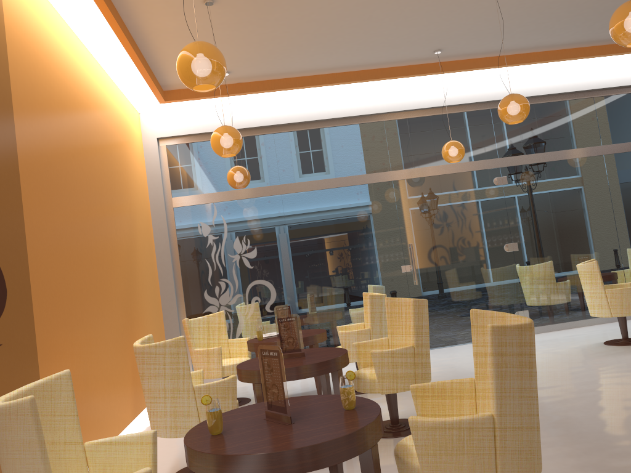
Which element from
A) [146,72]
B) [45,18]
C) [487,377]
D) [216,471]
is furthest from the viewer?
[146,72]

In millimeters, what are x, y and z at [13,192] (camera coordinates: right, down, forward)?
(-1923, -281, 3485)

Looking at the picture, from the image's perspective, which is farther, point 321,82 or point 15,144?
point 321,82

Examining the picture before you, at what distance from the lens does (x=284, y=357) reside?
428 centimetres

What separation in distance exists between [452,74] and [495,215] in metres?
2.15

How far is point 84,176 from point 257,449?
3.68 meters

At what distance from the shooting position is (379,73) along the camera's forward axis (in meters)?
7.56

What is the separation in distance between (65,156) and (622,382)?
513 cm

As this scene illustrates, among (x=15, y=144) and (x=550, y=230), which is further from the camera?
(x=550, y=230)

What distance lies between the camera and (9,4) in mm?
3794

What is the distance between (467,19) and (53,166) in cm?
479

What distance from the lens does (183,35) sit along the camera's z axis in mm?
5811

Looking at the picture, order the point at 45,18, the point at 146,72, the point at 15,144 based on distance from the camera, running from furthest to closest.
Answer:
1. the point at 146,72
2. the point at 45,18
3. the point at 15,144

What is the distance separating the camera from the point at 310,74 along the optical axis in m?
7.43

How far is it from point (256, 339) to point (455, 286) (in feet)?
10.9

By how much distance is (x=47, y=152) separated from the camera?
413cm

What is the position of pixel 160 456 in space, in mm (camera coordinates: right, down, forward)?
(-1263, 1795, 4453)

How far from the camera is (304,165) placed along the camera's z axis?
792 cm

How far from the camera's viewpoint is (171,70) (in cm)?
668

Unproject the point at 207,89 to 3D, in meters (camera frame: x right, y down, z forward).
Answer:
(-0.67, -0.92, 3.41)

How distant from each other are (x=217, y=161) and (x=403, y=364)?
476 centimetres

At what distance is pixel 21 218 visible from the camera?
3553mm

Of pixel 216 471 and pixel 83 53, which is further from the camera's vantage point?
pixel 83 53
